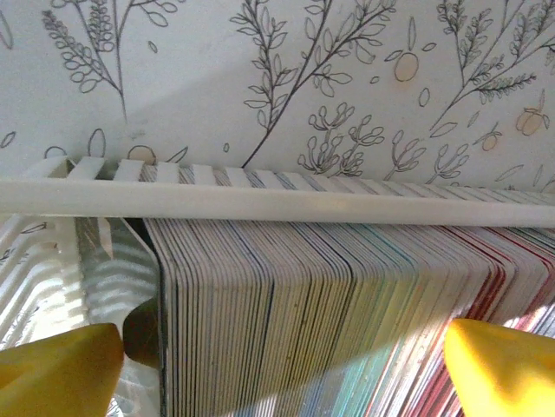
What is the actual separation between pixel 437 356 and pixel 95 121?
116 mm

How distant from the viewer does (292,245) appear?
7.3cm

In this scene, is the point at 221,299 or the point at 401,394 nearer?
the point at 221,299

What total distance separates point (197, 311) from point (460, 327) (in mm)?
67

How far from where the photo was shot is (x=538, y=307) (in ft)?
0.320

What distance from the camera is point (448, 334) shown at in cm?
9.1

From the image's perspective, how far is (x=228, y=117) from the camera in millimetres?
103

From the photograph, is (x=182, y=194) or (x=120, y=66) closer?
(x=182, y=194)

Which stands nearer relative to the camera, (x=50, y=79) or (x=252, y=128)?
(x=50, y=79)

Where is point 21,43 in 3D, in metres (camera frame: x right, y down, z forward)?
(-0.062, -0.039, 0.080)

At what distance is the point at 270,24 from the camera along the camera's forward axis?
0.307 feet

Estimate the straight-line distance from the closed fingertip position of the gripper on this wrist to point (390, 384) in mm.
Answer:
33

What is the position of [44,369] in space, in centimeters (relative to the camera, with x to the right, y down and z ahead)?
(-4.7, 3.2, 6.6)

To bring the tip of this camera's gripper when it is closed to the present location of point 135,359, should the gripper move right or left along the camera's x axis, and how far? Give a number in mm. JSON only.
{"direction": "left", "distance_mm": 40}

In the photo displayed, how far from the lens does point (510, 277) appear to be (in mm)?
86

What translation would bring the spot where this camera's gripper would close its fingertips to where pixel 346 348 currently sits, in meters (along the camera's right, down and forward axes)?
(0.015, -0.002, -0.013)

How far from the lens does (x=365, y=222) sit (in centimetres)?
8.4

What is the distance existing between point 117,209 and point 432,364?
0.092m

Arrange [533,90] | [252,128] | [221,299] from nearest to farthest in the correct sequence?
[221,299] → [252,128] → [533,90]

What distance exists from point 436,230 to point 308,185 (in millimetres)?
38

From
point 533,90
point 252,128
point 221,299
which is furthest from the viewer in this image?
point 533,90

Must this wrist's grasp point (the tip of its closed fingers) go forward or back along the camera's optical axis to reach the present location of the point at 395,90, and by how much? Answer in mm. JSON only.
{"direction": "forward", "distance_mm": 21}

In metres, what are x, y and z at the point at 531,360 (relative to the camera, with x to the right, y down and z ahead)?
(0.050, 0.031, 0.067)

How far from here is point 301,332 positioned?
73 millimetres

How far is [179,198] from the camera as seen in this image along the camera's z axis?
0.219 ft

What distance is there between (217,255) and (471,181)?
12.6 centimetres

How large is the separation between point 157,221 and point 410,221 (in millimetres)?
61
